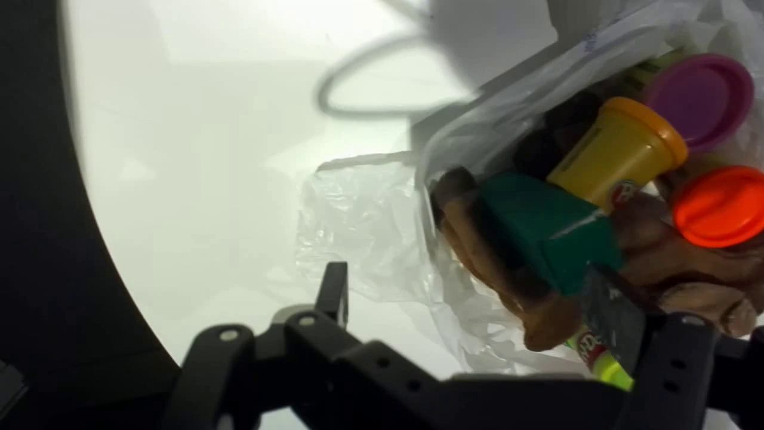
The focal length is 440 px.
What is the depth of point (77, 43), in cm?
29.5
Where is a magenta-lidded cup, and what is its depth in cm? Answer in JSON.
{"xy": [695, 101], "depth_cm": 22.6}
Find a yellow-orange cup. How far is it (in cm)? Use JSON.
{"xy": [621, 150], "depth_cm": 22.9}
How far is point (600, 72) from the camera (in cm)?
24.9
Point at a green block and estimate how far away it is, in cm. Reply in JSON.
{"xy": [537, 227], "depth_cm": 22.6}
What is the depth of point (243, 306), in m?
0.41
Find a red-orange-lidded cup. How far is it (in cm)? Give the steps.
Position in the image: (719, 205)
Endpoints: (717, 168), (717, 248)
Size in pixels = 248 - 168 = 80 px
True size ≈ 4.7 cm
Distance from the camera = focal length * true size / size in pixels = 440 * 4.7 / 80 = 25.9 cm
